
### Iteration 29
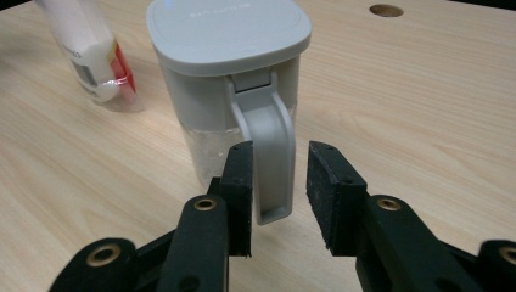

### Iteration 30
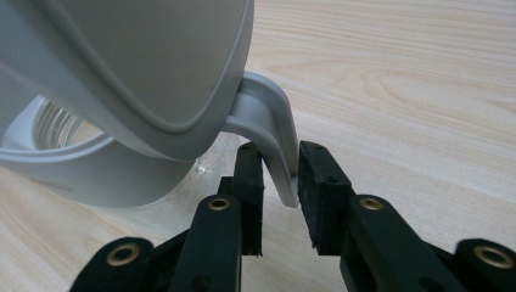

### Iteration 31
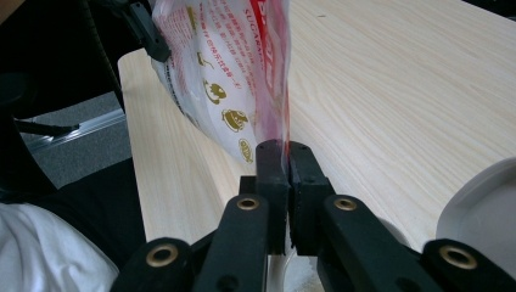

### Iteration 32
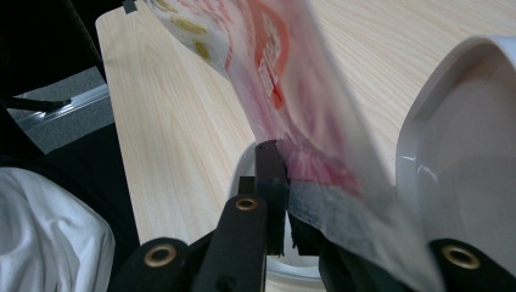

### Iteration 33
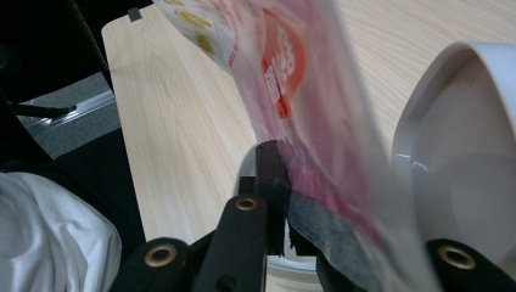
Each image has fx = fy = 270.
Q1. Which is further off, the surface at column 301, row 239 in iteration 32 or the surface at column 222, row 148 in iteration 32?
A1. surface at column 222, row 148 in iteration 32

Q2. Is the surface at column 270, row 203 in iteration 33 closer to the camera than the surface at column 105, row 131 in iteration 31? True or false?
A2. true

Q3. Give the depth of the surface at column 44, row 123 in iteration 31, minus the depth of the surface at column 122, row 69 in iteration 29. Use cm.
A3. 110.5

